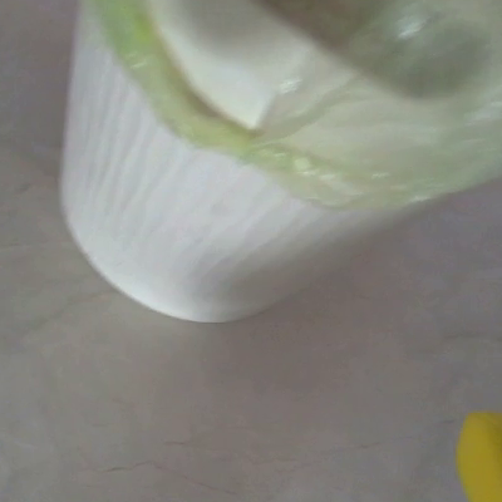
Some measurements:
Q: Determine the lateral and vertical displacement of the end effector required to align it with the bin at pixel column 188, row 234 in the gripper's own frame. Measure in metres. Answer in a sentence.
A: It's 0.009 meters to the left and 0.035 meters down in the gripper's frame.
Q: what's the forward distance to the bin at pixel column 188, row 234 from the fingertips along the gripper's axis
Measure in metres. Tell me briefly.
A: Around 0.175 meters to go.
